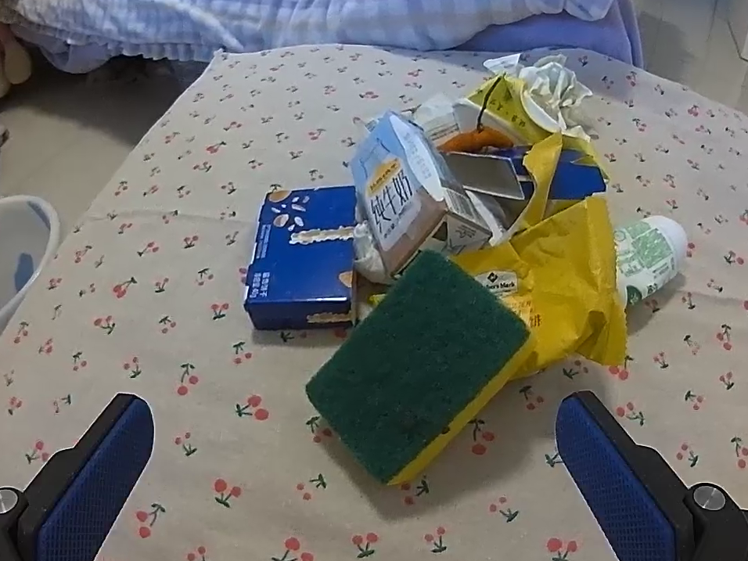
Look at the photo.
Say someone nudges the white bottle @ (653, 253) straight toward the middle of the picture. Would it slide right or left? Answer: left
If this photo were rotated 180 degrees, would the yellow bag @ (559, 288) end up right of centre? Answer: no
